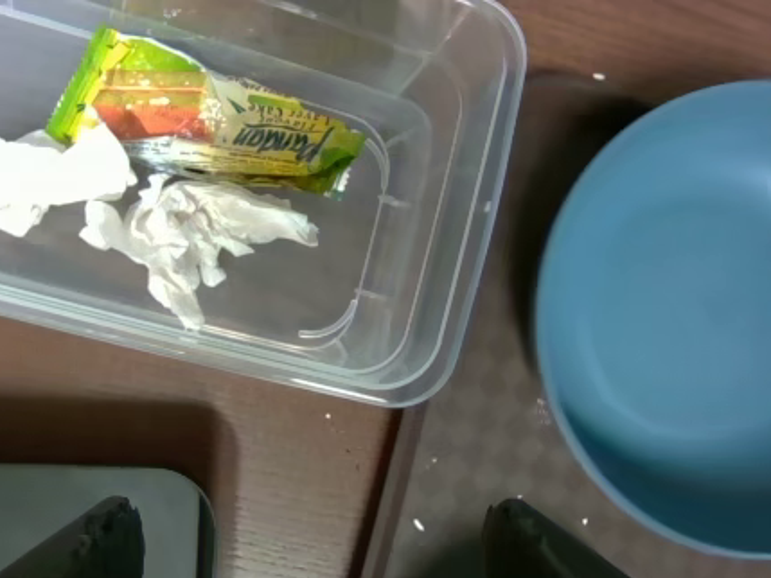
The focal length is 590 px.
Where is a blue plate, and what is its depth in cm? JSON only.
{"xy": [708, 304], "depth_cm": 29.8}
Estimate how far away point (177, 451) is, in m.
0.27
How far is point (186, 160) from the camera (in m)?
0.25
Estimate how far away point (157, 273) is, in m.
0.22
